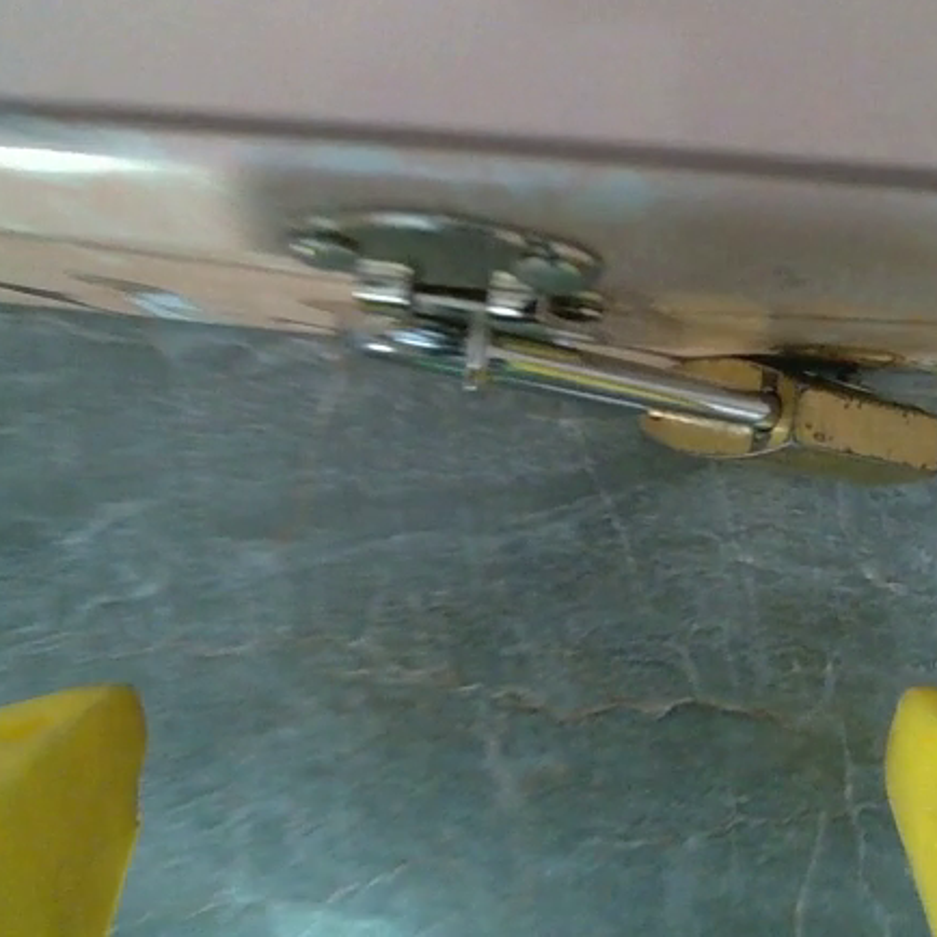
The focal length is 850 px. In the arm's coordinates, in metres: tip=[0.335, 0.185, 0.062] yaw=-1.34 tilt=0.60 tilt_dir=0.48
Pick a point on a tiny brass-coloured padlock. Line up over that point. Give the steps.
Tiny brass-coloured padlock: pixel (799, 422)
Going straight down, the gripper lands at: (558, 668)
Gap right in the picture: about 0.032 m
Gap up in the picture: about 0.034 m
Picture right, in the arm's axes = (cos(yaw), sin(yaw)) = (cos(-1.34), sin(-1.34)) = (0.229, -0.973)
Picture up, in the arm's axes = (-sin(yaw), cos(yaw)) = (0.973, 0.229)
Move = gap right * picture right + gap up * picture up = 0.032 * (0.229, -0.973) + 0.034 * (0.973, 0.229) = (0.040, -0.023) m
Goal = tip + move = (0.335, 0.185) + (0.040, -0.023) = (0.375, 0.162) m
Length of the move = sqrt(0.040^2 + (-0.023)^2) = 0.046 m
Lined up already (within 0.02 m)? 0.046 >= 0.02, so no
